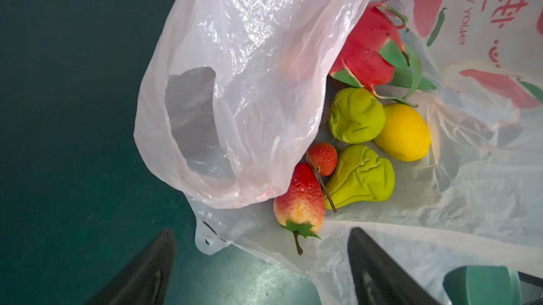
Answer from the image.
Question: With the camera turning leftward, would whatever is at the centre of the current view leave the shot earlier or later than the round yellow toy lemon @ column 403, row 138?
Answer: later

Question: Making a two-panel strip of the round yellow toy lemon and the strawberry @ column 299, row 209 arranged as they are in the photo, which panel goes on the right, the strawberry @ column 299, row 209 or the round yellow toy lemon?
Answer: the round yellow toy lemon

